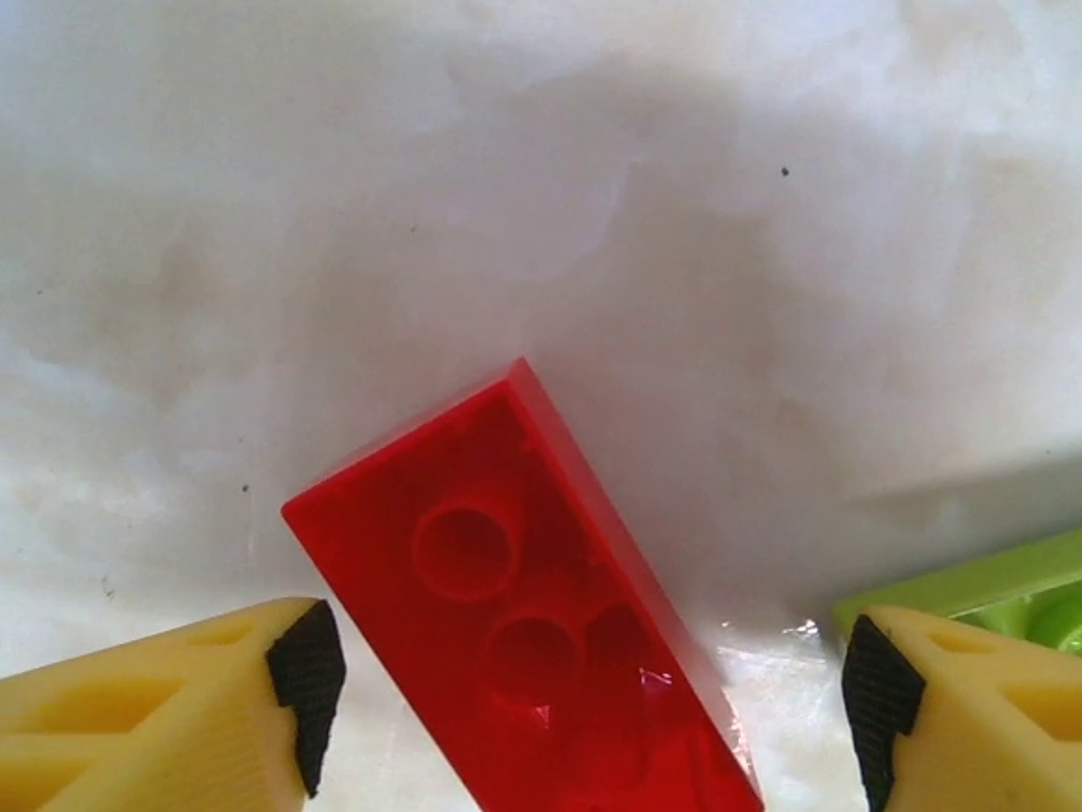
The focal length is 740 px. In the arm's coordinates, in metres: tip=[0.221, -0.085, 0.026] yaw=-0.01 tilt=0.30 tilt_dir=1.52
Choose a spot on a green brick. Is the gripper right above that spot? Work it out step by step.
Green brick: at (1073, 592)
Spot straight below the gripper: (590, 638)
Gap right in the picture ≈ 0.067 m
Gap up in the picture ≈ 0.003 m
Picture right, in the arm's axes = (cos(yaw), sin(yaw)) = (cos(-0.01), sin(-0.01)) = (1.000, -0.010)
Picture up, in the arm's axes = (-sin(yaw), cos(yaw)) = (0.010, 1.000)
Move = gap right * picture right + gap up * picture up = 0.067 * (1.000, -0.010) + 0.003 * (0.010, 1.000) = (0.067, 0.002) m
New position = tip + move = (0.221, -0.085) + (0.067, 0.002) = (0.288, -0.083) m
Distance to move = sqrt(0.067^2 + 0.002^2) = 0.067 m
Lined up (within 0.02 m)? 0.067 >= 0.02, so no
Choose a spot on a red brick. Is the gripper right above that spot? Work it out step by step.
Red brick: at (532, 626)
Spot straight below the gripper: (590, 638)
Gap right in the picture ≈ -0.007 m
Gap up in the picture ≈ 0.004 m
Picture right, in the arm's axes = (cos(yaw), sin(yaw)) = (cos(-0.01), sin(-0.01)) = (1.000, -0.010)
Picture up, in the arm's axes = (-sin(yaw), cos(yaw)) = (0.010, 1.000)
Move = gap right * picture right + gap up * picture up = -0.007 * (1.000, -0.010) + 0.004 * (0.010, 1.000) = (-0.007, 0.004) m
New position = tip + move = (0.221, -0.085) + (-0.007, 0.004) = (0.214, -0.081) m
Distance to move = sqrt((-0.007)^2 + 0.004^2) = 0.008 m
Lined up (within 0.02 m)? 0.008 < 0.02, so yes
